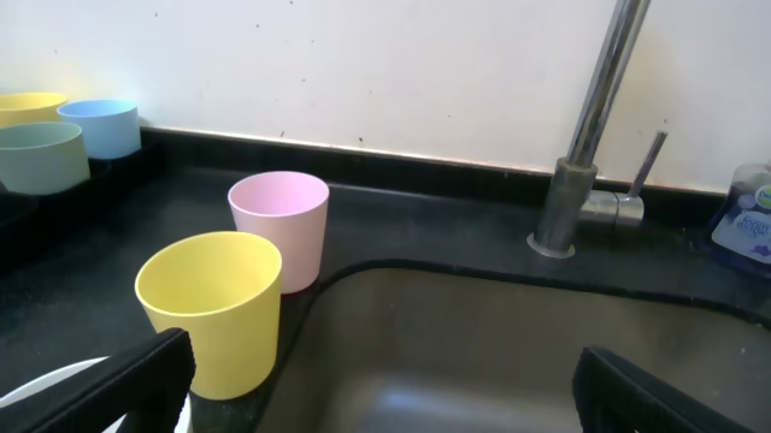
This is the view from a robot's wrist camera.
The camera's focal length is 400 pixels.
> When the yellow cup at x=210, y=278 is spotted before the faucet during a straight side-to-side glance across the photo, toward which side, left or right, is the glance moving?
right
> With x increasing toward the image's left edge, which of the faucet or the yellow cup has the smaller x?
the faucet
